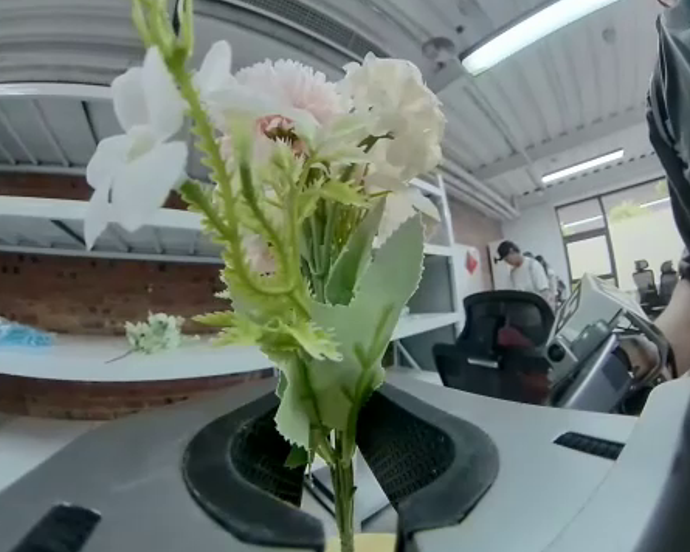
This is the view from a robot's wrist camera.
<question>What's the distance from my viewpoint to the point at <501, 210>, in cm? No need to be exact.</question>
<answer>361 cm</answer>
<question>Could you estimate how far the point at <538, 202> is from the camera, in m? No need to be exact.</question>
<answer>3.41 m</answer>
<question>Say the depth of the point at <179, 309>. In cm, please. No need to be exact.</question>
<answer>103 cm</answer>
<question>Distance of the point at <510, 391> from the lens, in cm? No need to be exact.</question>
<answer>53 cm</answer>
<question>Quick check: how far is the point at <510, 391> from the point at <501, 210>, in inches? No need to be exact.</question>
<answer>161 in</answer>
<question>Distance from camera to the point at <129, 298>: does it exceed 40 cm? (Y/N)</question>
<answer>Y</answer>
